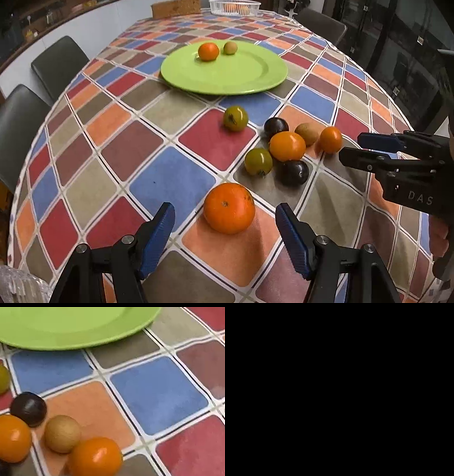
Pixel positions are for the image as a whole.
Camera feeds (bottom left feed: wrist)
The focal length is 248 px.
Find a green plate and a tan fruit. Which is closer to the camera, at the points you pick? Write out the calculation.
Green plate: pixel (38, 329), depth: about 26.1 cm
Tan fruit: pixel (62, 434), depth: about 16.6 cm
Compare the depths: 16.6 < 26.1
Closer: tan fruit
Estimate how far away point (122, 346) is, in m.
0.24
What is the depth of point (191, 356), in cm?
22.9
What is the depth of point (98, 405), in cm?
20.3
